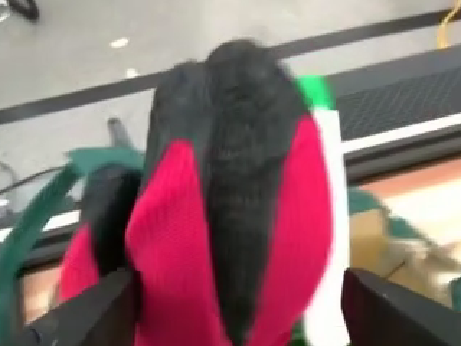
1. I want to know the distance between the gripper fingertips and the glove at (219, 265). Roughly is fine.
0.01 metres
